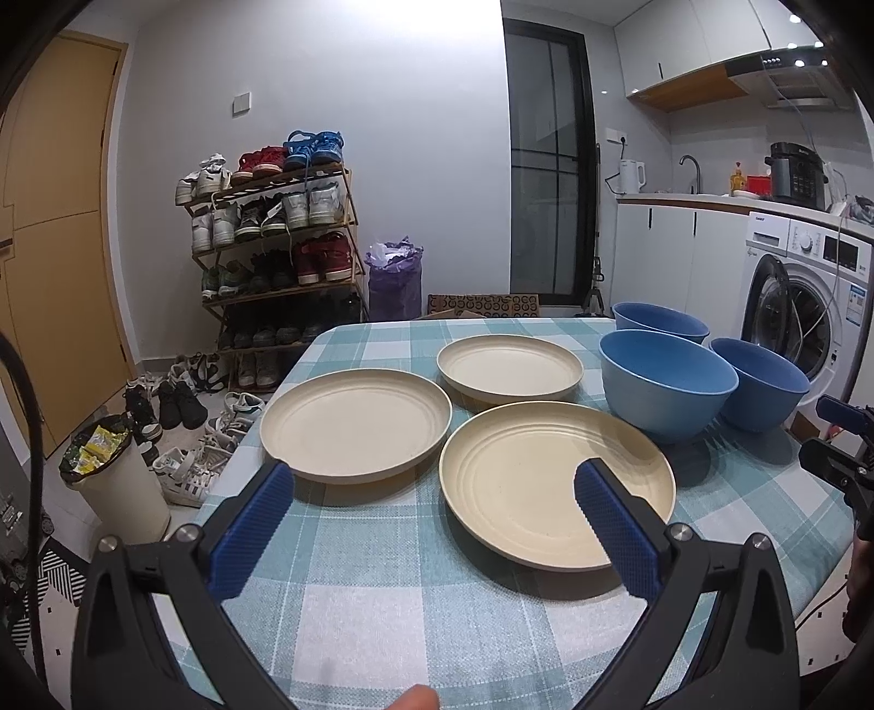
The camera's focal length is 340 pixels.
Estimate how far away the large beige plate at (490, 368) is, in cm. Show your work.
Physical span ≈ 19.4 cm
Edge pixels: (440, 369), (582, 369)
Span in the image = 582 - 440 = 142 px
Distance from the camera = focal length × physical span / span in the image = 340 × 19.4 / 142 = 46.5 cm
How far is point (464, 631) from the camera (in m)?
0.15
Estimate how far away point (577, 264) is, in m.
2.07
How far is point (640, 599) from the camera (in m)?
0.15
